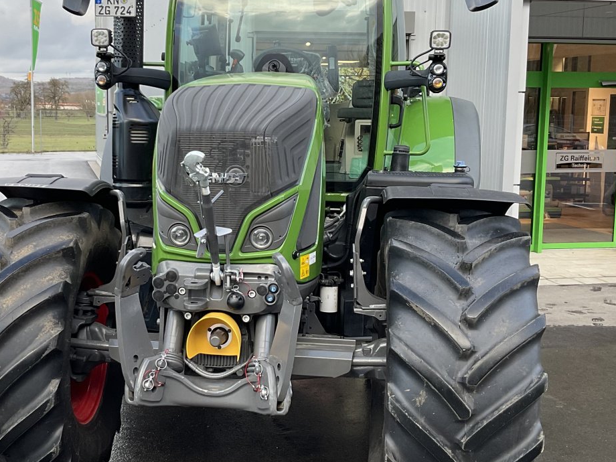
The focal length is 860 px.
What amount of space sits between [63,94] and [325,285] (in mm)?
27707

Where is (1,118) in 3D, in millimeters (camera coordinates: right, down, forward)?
(-10200, -3745, 27699)

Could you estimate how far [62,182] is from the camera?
361 cm

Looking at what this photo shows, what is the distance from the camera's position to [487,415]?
299 cm

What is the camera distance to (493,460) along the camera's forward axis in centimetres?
305

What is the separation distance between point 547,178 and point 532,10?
201 cm

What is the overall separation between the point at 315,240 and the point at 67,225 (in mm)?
1015

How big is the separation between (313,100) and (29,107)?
2567 cm

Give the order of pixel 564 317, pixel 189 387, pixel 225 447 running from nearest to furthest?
1. pixel 189 387
2. pixel 225 447
3. pixel 564 317

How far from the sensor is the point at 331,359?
3315 millimetres

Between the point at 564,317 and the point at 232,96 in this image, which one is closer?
the point at 232,96

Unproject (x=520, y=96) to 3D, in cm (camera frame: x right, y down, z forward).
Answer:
(202, -128, 840)

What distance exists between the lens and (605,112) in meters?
10.4

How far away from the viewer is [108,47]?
14.6 feet

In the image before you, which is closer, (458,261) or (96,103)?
(458,261)

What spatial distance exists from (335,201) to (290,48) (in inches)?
31.4

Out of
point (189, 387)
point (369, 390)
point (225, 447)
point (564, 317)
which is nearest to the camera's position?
point (189, 387)

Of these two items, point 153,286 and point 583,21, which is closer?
point 153,286

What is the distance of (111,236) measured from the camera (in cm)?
383

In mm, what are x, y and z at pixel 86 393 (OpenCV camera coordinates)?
(-991, 727, 3755)

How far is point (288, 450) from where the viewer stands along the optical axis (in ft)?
13.3

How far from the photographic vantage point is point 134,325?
324 cm

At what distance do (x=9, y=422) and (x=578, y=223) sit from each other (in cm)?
861
